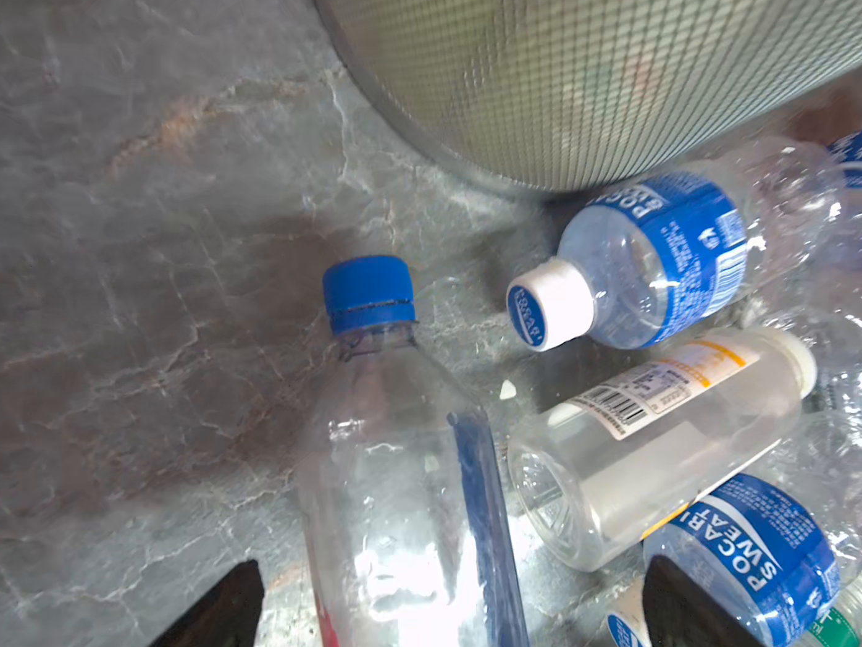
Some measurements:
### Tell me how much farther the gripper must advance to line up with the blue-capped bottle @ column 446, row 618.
The blue-capped bottle @ column 446, row 618: 0.6 in.

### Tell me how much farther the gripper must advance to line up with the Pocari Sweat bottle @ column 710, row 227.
The Pocari Sweat bottle @ column 710, row 227: 3.9 in.

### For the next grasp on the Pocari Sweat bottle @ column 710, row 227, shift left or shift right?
Going by the photo, right.

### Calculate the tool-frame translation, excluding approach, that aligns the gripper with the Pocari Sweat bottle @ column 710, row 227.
Move the gripper 4.0 in right and 2.1 in up.

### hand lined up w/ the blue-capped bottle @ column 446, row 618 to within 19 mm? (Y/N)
N

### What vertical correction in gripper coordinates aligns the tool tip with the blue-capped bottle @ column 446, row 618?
In the gripper's frame, the vertical correction needed to align with the blue-capped bottle @ column 446, row 618 is 1.4 in down.

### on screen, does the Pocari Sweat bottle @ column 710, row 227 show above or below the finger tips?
The Pocari Sweat bottle @ column 710, row 227 appears above the finger tips in the image.

